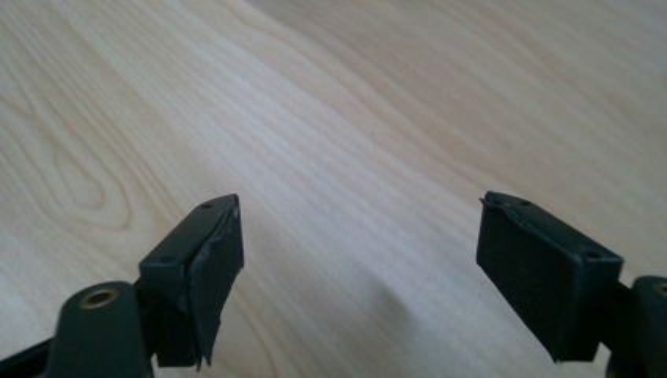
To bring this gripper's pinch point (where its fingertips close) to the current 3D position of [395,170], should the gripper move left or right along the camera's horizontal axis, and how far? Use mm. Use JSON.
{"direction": "right", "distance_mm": 20}

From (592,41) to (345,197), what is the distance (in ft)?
0.70

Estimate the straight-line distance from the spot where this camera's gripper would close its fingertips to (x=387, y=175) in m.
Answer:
0.05

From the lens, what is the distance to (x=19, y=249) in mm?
117

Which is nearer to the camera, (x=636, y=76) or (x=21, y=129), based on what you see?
(x=21, y=129)

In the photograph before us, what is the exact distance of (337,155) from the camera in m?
0.15

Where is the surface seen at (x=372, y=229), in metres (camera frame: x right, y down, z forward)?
(0.016, 0.017, 0.141)

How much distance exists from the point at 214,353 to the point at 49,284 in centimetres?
6.1

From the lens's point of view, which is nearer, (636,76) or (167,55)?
(167,55)

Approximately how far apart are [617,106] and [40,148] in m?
0.29

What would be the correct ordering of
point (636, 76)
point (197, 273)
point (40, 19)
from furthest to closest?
point (636, 76), point (40, 19), point (197, 273)

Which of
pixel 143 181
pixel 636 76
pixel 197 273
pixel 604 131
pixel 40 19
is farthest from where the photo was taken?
pixel 636 76

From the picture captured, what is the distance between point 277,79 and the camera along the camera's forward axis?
17.1cm

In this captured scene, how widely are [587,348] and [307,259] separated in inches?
3.46

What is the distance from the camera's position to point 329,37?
0.19 metres

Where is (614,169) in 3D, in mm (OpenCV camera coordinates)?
(146, -10, 176)

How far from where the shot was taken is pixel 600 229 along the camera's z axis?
157 millimetres

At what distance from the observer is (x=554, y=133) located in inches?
7.16

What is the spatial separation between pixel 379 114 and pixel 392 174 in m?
0.03

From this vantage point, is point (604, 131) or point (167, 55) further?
point (604, 131)

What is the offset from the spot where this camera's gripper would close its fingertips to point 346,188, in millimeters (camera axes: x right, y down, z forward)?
(-3, -7, 35)

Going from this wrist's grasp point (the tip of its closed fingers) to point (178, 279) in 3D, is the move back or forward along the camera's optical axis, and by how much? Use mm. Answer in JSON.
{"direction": "back", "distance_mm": 49}

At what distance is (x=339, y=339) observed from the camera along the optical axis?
0.391 feet

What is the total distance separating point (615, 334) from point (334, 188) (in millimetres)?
103

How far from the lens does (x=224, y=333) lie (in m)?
0.12

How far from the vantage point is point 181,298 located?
6.4 centimetres

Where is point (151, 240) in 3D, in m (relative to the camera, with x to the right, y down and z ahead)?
(-0.067, 0.019, 0.125)
